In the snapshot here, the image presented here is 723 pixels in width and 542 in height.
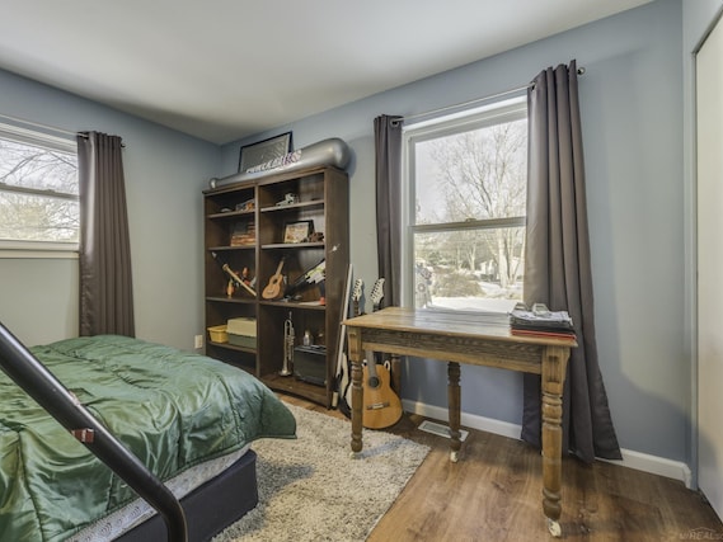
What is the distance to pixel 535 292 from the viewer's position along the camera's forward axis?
1.96 m

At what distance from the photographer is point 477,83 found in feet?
7.33

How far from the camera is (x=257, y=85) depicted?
7.96 ft

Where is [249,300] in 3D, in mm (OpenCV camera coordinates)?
(-1019, 263, 3004)

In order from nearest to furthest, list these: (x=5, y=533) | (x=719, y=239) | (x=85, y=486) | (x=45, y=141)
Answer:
(x=5, y=533)
(x=85, y=486)
(x=719, y=239)
(x=45, y=141)

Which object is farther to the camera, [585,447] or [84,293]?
[84,293]

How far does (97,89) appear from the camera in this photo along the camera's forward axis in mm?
2383

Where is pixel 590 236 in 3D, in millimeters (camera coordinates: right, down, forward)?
(1245, -188, 1920)

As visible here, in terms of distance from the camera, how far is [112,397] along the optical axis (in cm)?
119

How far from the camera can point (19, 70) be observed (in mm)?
2130

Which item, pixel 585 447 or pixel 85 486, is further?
pixel 585 447

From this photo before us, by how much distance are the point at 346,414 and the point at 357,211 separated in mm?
1532

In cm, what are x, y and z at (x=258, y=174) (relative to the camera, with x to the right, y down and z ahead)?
(-89, -83, 286)

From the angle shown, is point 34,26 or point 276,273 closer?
point 34,26

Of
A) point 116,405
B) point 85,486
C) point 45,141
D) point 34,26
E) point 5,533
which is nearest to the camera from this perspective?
point 5,533

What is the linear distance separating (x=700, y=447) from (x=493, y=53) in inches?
91.9

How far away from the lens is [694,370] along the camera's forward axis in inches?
65.2

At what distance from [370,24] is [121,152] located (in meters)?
2.20

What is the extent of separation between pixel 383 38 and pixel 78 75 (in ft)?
6.78

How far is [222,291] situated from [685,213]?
351 cm

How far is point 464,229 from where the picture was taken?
7.72ft

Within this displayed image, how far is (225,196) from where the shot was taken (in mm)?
3346

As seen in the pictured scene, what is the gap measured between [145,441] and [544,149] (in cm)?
228
